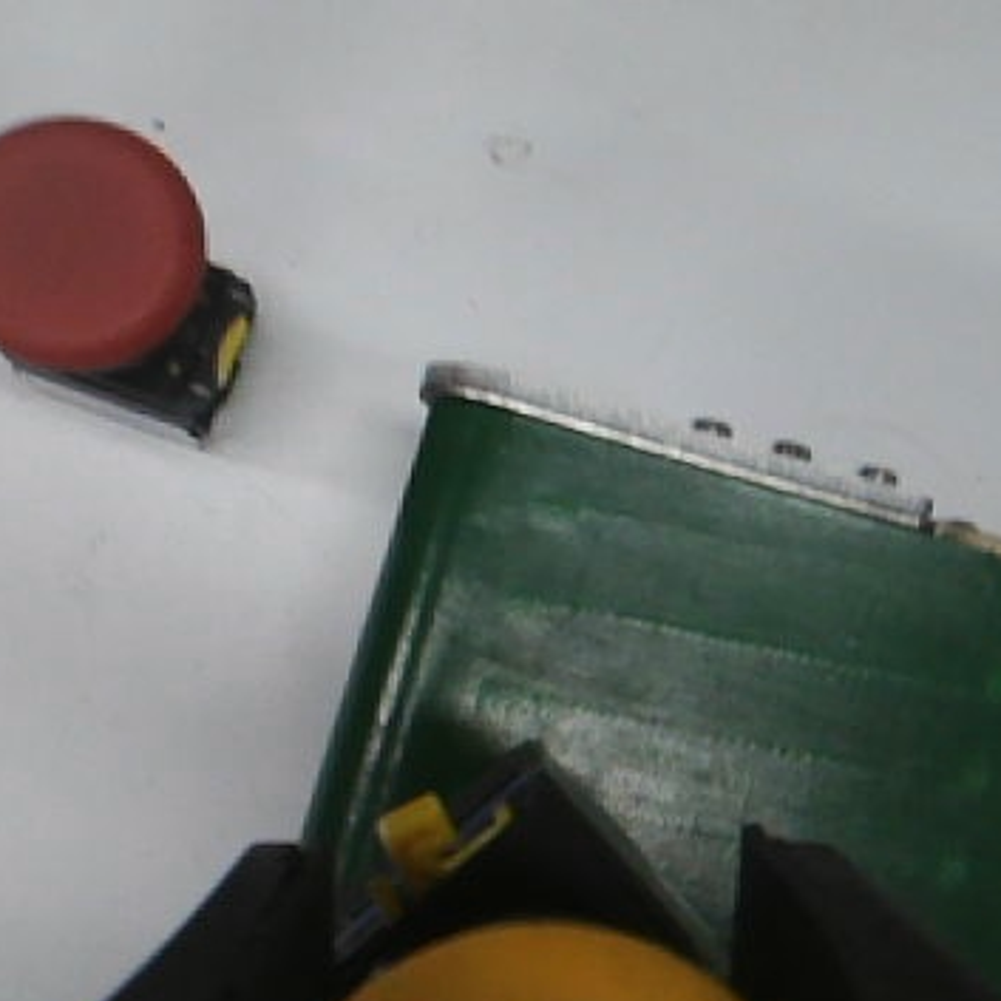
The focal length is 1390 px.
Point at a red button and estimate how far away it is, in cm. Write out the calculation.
Position in the image: (69, 228)
Edges: (70, 120), (70, 370)
Apparent size = 370 - 120 = 250 px
Physical size ≈ 3.7 cm
Depth = focal length · physical size / apparent size = 1390 · 3.7 / 250 = 20.6 cm
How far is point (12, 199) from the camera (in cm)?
20.5
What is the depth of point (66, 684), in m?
0.271
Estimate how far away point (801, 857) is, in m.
0.110
